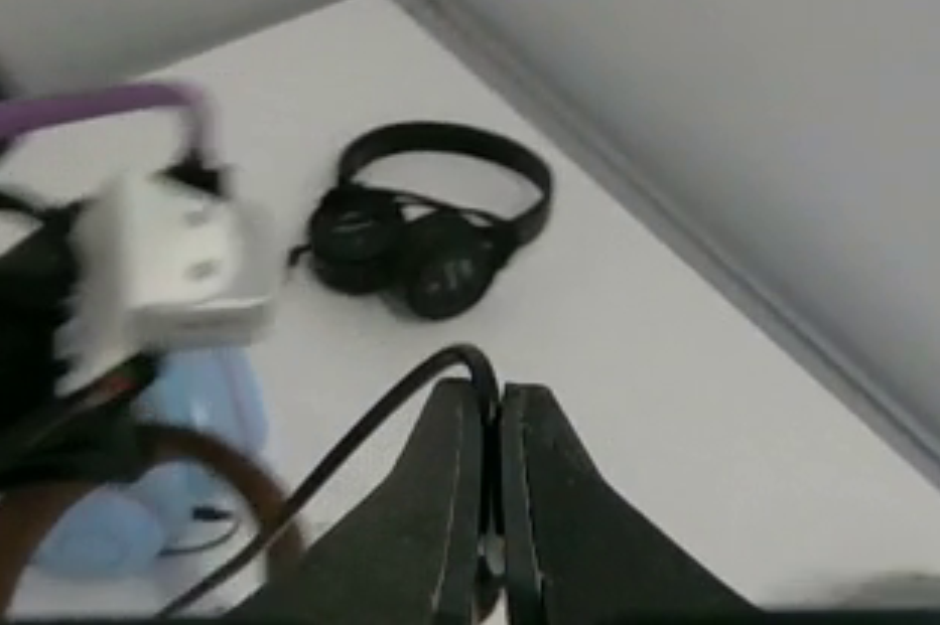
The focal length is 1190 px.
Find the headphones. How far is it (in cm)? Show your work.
Pixel: (427, 264)
Edges: (334, 185), (518, 246)
Span in pixels = √((518 − 334)² + (246 − 185)²) = 194 px
True span ≈ 12.7 cm
Depth = focal length × true span / span in pixels = 1190 × 12.7 / 194 = 77.9 cm
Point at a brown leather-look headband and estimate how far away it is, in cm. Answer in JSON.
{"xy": [31, 508], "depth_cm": 46.0}
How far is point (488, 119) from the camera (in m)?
0.900
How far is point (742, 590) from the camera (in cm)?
67.1
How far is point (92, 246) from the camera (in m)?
0.380
